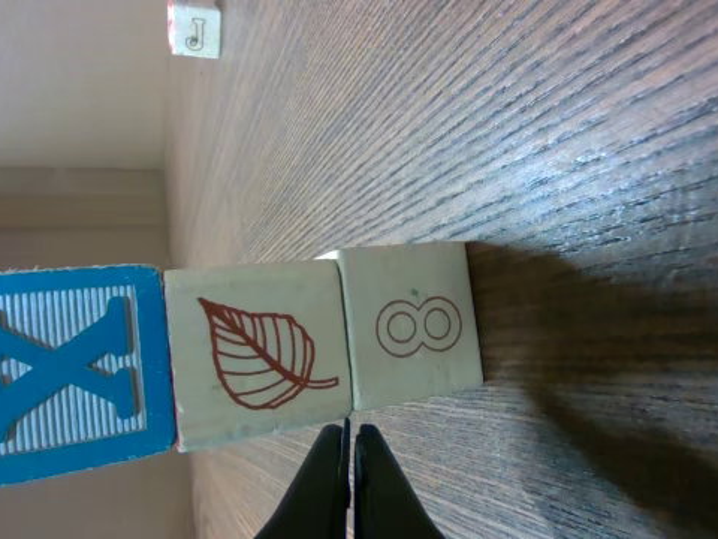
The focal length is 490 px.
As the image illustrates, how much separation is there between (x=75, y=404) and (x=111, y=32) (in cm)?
60.5

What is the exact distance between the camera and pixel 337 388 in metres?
0.089

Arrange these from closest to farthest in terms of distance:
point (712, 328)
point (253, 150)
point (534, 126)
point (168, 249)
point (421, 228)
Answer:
point (712, 328) < point (534, 126) < point (421, 228) < point (253, 150) < point (168, 249)

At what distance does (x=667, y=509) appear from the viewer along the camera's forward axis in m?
0.070

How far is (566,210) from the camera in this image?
3.24 inches

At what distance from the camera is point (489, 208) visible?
0.099 metres

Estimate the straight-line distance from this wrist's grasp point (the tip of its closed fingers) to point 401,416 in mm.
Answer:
46

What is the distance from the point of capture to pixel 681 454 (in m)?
0.067

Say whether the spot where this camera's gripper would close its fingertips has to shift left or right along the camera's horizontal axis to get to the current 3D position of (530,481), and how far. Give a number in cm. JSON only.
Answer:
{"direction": "right", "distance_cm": 3.5}

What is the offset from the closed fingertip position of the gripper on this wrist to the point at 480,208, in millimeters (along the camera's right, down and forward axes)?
(27, -47, 7)

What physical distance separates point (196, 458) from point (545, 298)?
2.255 feet

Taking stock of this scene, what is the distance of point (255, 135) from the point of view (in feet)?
0.859

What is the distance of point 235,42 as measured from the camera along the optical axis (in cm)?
28.5

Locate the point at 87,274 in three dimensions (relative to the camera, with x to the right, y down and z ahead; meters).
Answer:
(-0.041, 0.001, 0.073)

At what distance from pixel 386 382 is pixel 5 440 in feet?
0.200

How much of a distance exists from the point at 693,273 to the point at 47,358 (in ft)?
0.299

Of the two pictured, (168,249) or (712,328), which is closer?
(712,328)

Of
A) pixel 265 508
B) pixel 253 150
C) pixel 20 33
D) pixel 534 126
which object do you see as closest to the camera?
pixel 534 126

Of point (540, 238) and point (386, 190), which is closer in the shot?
point (540, 238)

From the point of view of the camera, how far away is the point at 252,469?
13.07 inches

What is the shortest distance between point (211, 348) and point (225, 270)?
13 mm

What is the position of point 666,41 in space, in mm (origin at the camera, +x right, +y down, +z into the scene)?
(41, -31, 65)

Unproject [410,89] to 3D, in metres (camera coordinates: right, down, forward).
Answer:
(0.013, -0.045, 0.122)

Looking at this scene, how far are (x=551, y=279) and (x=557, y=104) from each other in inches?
1.18

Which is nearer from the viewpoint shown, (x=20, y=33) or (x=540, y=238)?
(x=540, y=238)

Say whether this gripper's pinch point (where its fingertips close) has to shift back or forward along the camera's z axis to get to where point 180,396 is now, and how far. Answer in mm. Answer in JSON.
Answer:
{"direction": "back", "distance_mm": 18}

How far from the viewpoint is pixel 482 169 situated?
0.100 metres
